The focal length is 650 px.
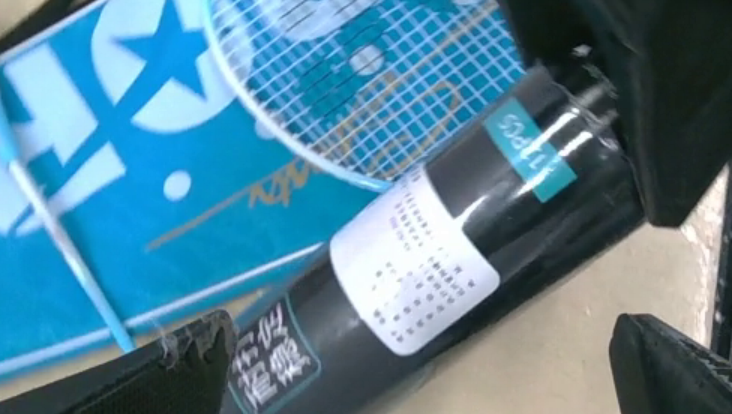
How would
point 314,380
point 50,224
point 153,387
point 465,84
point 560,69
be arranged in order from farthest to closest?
point 50,224, point 465,84, point 314,380, point 560,69, point 153,387

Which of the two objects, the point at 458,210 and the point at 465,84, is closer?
the point at 458,210

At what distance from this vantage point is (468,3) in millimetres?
368

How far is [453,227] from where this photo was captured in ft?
0.655

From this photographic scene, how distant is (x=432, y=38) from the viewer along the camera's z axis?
368 millimetres

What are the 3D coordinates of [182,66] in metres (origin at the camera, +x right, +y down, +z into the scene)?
(-0.106, -0.083, 0.405)

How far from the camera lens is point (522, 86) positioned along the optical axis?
20.8cm

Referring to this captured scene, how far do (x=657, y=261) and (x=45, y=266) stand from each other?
330 millimetres

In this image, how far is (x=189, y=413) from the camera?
0.131 meters

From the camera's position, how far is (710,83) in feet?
0.513

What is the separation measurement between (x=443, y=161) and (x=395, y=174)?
140 millimetres

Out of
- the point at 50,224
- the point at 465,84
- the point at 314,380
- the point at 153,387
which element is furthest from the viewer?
the point at 50,224

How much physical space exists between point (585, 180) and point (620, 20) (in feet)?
0.200

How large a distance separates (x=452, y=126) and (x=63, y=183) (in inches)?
8.77

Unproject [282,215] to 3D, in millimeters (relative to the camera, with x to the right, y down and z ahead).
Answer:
(-43, 5, 362)

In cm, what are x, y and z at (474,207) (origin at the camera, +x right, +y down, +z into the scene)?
(3.4, 0.0, 19.7)

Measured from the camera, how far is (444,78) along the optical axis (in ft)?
1.174

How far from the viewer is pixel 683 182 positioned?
0.178 metres

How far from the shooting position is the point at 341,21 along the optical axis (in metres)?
0.386

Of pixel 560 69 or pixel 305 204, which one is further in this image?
pixel 305 204

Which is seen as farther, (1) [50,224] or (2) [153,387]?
(1) [50,224]

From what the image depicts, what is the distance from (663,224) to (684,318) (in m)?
0.152
